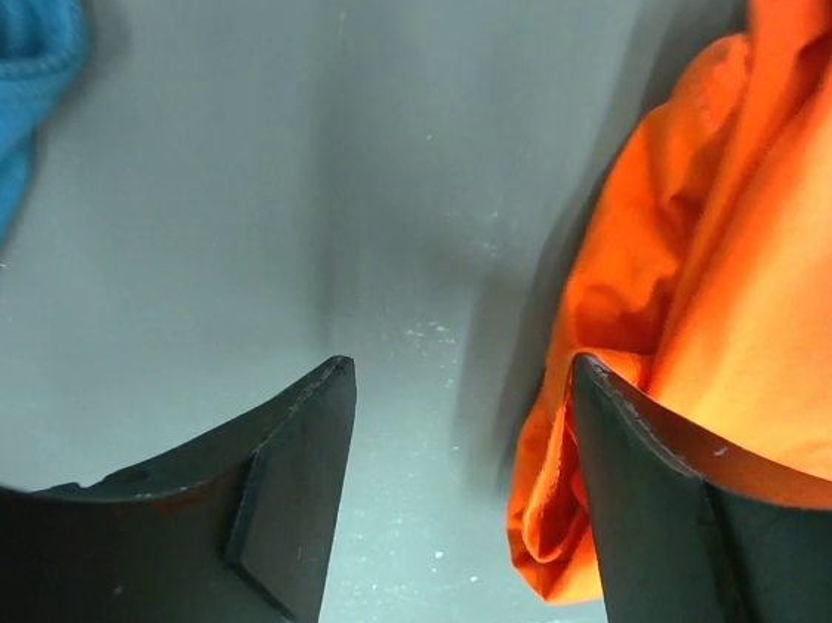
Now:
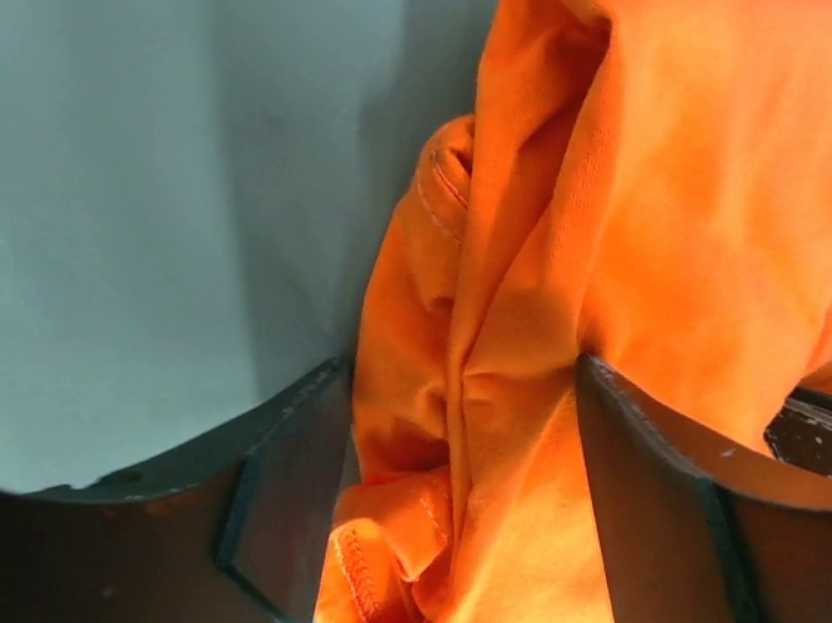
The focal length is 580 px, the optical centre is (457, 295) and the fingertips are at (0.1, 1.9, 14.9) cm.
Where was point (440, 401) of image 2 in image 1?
[663, 296]
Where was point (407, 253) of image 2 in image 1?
[653, 156]
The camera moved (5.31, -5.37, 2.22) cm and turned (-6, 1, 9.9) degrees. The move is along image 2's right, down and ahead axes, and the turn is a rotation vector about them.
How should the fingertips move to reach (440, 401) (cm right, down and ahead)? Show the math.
In image 1: (663, 296)
Lens distortion: small
With the camera's turn undone = (663, 296) rotated by (6, -1, -9.9) degrees = (645, 201)
Shift in x = 645 - 440 = 205 px
Pixels from centre = 645 - 457 = 188 px
Depth = (focal length * move right - pixels from centre * move ahead) / shift = (580 * 5.31 - 188 * 2.22) / 205 = (3079.8 - 417.36) / 205 = 2662.44 / 205 = 13.0 cm
Right of the camera = (x - centre x) * depth / focal length = (440 - 457) * 13.0 / 580 = -0.4 cm
Down from the camera = (y - centre y) * depth / focal length = (401 - 295) * 13.0 / 580 = 2.4 cm
From the fingertips = (right, down, depth) - fingertips = (-0.4, 2.4, 13.0) - (0.1, 1.9, 14.9) = (-0.5, 0.5, -1.9) cm
Between the fingers? maybe
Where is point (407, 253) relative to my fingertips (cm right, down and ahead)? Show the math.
In image 1: (653, 156)
Lens distortion: small
With the camera's turn undone = (653, 156) rotated by (6, -1, -9.9) degrees = (615, 59)
Shift in x = 615 - 407 = 208 px
Pixels from centre = 615 - 457 = 158 px
Depth = (focal length * move right - pixels from centre * move ahead) / shift = (580 * 5.31 - 158 * 2.22) / 208 = (3079.8 - 350.76) / 208 = 2729.04 / 208 = 13.1 cm
Right of the camera = (x - centre x) * depth / focal length = (407 - 457) * 13.1 / 580 = -1.1 cm
Down from the camera = (y - centre y) * depth / focal length = (253 - 295) * 13.1 / 580 = -0.9 cm
From the fingertips = (right, down, depth) - fingertips = (-1.1, -0.9, 13.1) - (0.1, 1.9, 14.9) = (-1.2, -2.8, -1.8) cm
Between the fingers? no
